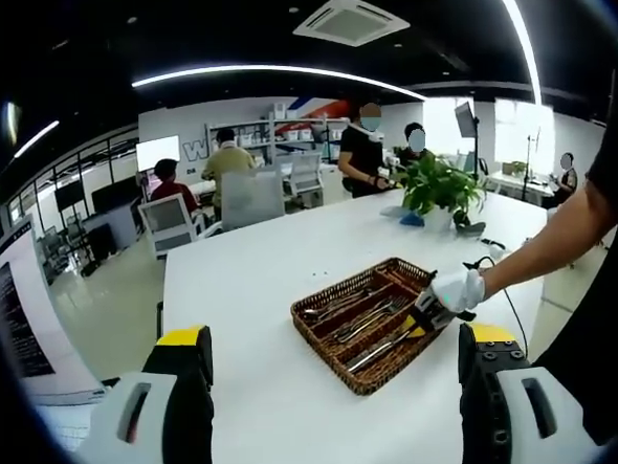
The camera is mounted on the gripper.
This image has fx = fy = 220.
Query: What's the range from the camera to the plant seen at (439,184), in m? No need to be exact.
Result: 0.73m
Query: Has point (462,120) got more than 3m of space between it and the camera? Answer yes or no.
Result: no
Query: camera-to-point (212,84) minus camera-to-point (287,260), in m? No need to be exact.
Result: 2.76m
